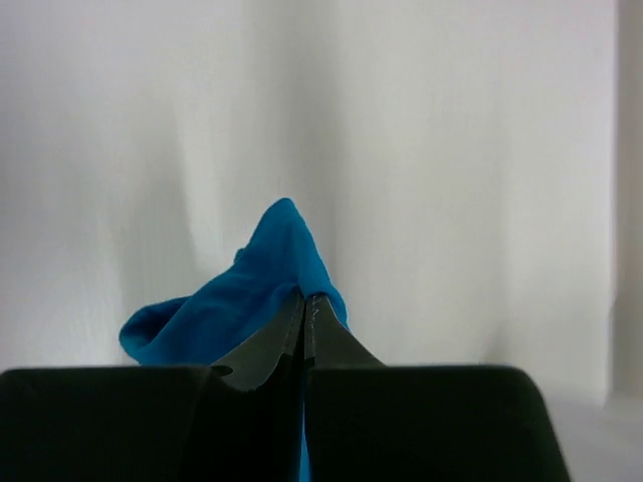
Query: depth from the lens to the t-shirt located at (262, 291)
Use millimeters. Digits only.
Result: 158
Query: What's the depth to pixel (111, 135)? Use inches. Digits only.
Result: 10
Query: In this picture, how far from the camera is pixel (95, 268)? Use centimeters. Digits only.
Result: 26
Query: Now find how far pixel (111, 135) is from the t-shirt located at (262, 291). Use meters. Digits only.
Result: 0.18
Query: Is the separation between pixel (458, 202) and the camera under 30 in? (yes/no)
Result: yes
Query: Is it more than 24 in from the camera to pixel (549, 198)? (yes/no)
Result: no
